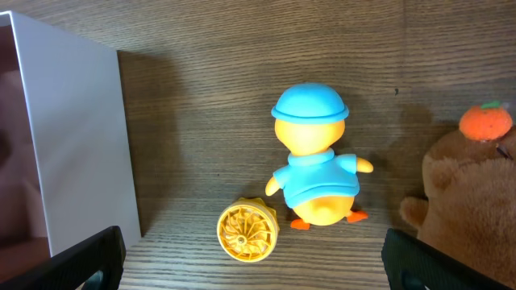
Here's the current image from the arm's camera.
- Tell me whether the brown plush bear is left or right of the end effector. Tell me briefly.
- right
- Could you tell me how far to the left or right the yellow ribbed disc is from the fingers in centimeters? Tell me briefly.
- That's 0.7 centimetres to the left.
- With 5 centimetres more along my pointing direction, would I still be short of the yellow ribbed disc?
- yes
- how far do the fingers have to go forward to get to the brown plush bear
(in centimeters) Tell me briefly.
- Looks like 5.0 centimetres.
